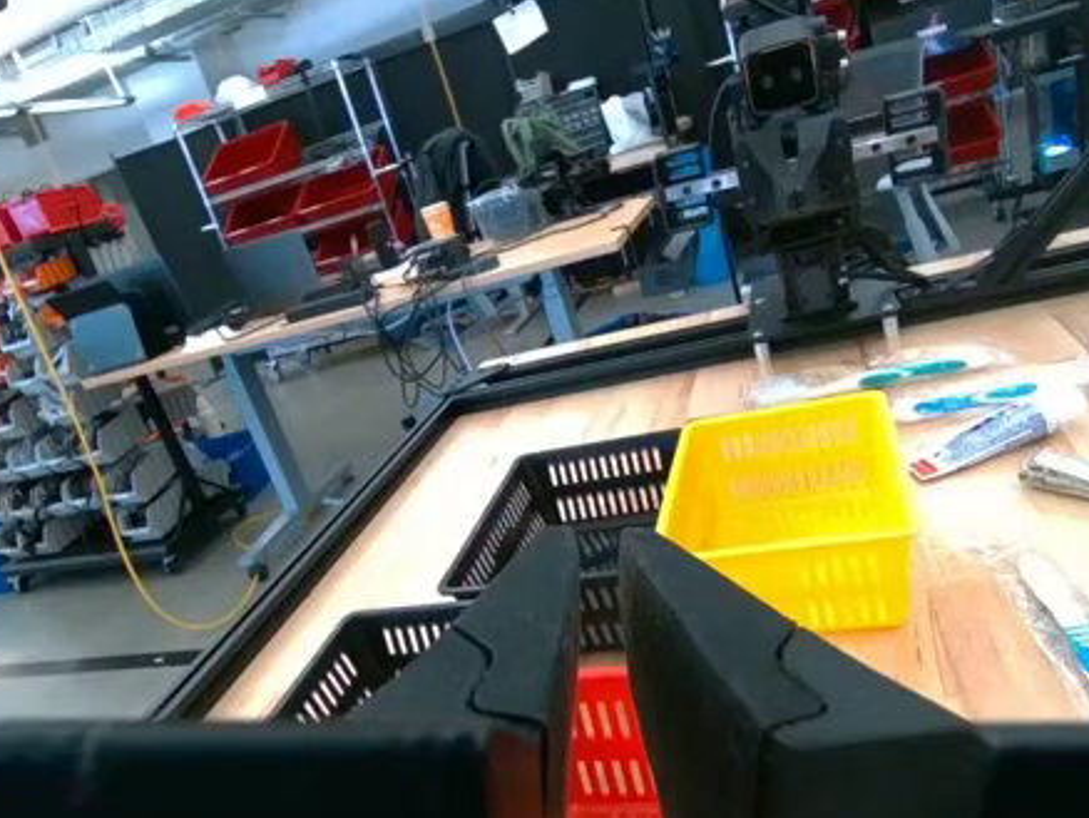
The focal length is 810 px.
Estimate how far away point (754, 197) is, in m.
0.53
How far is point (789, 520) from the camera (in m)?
0.47
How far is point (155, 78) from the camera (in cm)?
481.4
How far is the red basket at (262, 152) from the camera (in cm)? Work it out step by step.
Physical size ≈ 59.7 cm
Edge pixels: (205, 173), (297, 142)
Size in pixels = √((297 − 205)² + (173 − 142)²) = 97 px
Distance = focal length × physical size ÷ size in pixels = 810 × 59.7 ÷ 97 = 498.5 cm
